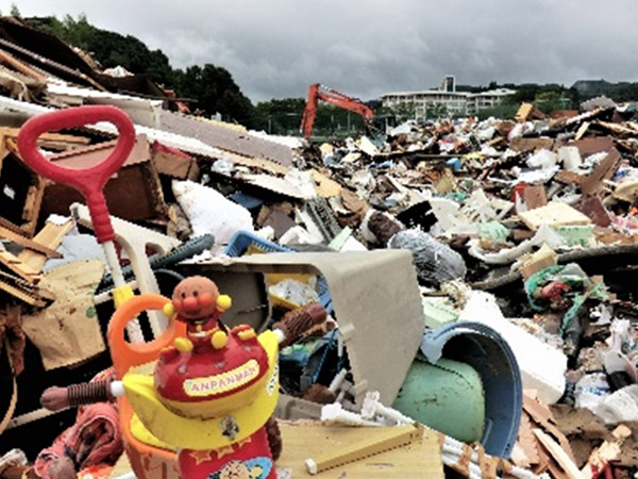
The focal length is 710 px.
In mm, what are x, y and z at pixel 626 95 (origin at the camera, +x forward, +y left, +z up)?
(22337, -9766, 4571)

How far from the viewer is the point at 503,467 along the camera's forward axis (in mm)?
2412

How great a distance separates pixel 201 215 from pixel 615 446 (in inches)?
113

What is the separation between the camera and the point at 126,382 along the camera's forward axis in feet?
4.71

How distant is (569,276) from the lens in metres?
5.12

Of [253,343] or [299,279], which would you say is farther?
[299,279]

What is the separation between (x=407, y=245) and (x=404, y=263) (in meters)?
2.92

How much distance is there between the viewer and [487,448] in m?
2.79

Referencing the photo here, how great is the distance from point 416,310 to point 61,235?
6.47 ft

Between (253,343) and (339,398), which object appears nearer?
(253,343)

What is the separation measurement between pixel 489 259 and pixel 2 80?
14.0 feet

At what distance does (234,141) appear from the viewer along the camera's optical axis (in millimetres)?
7468

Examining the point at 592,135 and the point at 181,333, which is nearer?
the point at 181,333

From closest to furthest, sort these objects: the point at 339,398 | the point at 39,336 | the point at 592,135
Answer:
the point at 339,398, the point at 39,336, the point at 592,135

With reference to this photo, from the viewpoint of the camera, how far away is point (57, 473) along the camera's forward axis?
2.40 m

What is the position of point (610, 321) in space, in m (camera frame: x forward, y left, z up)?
(4.71, -1.95, -0.55)

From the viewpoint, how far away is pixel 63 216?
3955 mm

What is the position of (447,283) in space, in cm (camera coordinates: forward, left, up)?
(520, -94, -33)

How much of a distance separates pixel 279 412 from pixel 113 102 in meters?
4.74

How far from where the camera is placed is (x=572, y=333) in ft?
15.0

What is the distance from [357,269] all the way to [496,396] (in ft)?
3.20

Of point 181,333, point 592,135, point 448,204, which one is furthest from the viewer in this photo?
point 592,135

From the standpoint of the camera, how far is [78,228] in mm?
3832
